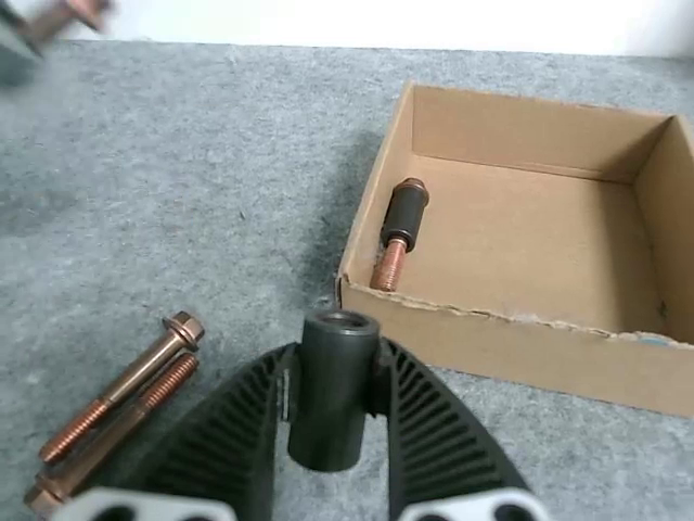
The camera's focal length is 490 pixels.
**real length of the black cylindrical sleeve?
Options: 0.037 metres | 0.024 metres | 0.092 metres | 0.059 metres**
0.037 metres

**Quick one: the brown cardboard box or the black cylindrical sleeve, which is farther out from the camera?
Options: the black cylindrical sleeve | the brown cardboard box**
the brown cardboard box

